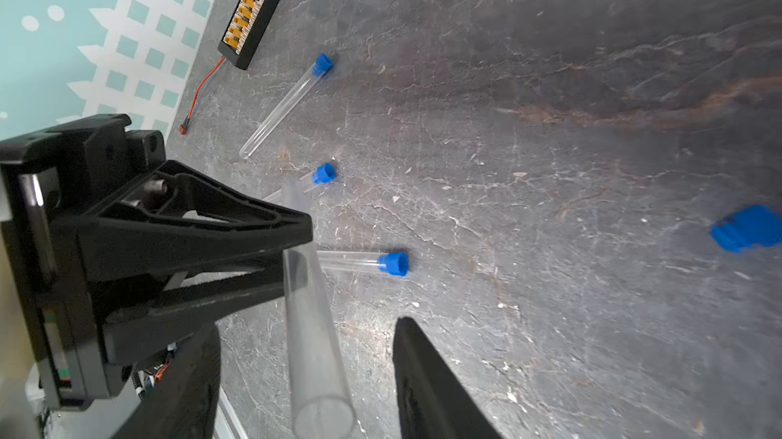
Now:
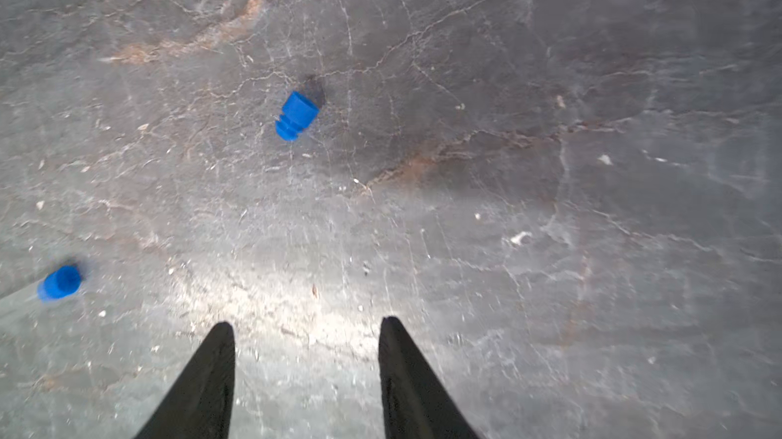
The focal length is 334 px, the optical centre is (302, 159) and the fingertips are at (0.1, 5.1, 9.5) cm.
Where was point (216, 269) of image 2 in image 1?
[556, 330]
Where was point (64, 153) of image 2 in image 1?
[432, 169]
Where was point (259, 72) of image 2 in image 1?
[696, 168]
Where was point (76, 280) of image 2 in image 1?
[405, 267]
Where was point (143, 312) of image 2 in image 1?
[456, 325]
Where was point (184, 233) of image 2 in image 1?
[530, 280]
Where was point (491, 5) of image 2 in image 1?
out of view
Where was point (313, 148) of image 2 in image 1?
[759, 273]
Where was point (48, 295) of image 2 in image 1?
[386, 268]
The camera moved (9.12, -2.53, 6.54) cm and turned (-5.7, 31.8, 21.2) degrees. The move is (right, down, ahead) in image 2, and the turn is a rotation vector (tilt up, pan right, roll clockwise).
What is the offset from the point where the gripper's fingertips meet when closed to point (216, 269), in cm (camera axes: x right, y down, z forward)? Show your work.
Match in image 1: (556, 330)
Lens distortion: small
Corrected for the turn = (556, 330) rotated by (5.7, -31.8, -21.2) degrees = (360, 210)
Parallax in x = 360 - 216 = 144 px
Pixels from centre = 360 - 302 = 58 px
Depth = (focal length * move right - pixels from centre * move ahead) / parallax = (334 * 9.12 - 58 * 6.54) / 144 = (3046.08 - 379.32) / 144 = 2666.76 / 144 = 18.5 cm
Right of the camera ~ -4.8 cm
Down from the camera ~ 5.7 cm
From the fingertips = (right, down, depth) - fingertips = (-4.8, 5.7, 18.5) - (0.1, 5.1, 9.5) = (-4.9, 0.6, 9.0) cm
Between the fingers? no
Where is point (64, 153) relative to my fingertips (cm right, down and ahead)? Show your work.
Match in image 1: (432, 169)
Lens distortion: small
Corrected for the turn = (432, 169) rotated by (5.7, -31.8, -21.2) degrees = (233, 124)
Parallax in x = 233 - 64 = 169 px
Pixels from centre = 233 - 302 = -69 px
Depth = (focal length * move right - pixels from centre * move ahead) / parallax = (334 * 9.12 - (-69) * 6.54) / 169 = (3046.08 - (-451.26)) / 169 = 3497.34 / 169 = 20.7 cm
Right of the camera = (x - centre x) * depth / focal length = (64 - 302) * 20.7 / 334 = -14.8 cm
Down from the camera = (y - centre y) * depth / focal length = (153 - 159) * 20.7 / 334 = -0.4 cm
From the fingertips = (right, down, depth) - fingertips = (-14.8, -0.4, 20.7) - (0.1, 5.1, 9.5) = (-14.9, -5.5, 11.2) cm
Between the fingers? no
